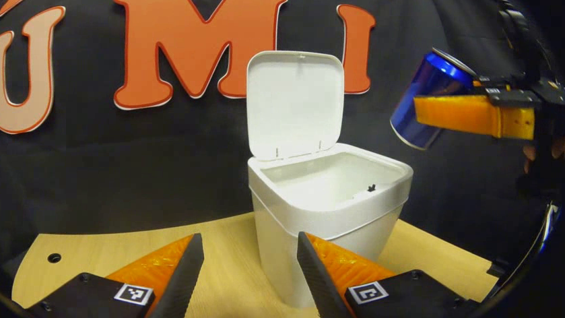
[request] Distance from camera to the bin at pixel x=322, y=221: does it exceed 13 centimetres? True or false?
[reply] True
[request] The surface at x=124, y=19 or the surface at x=324, y=48, which one's closer?
[reply] That would be the surface at x=124, y=19.
[request] Quick one: depth of the surface at x=169, y=160?
[reply] The depth is 42.6 centimetres.
[request] what is the distance from camera to the surface at x=397, y=234 minus the distance to the surface at x=79, y=125
[reply] 26.3 centimetres.
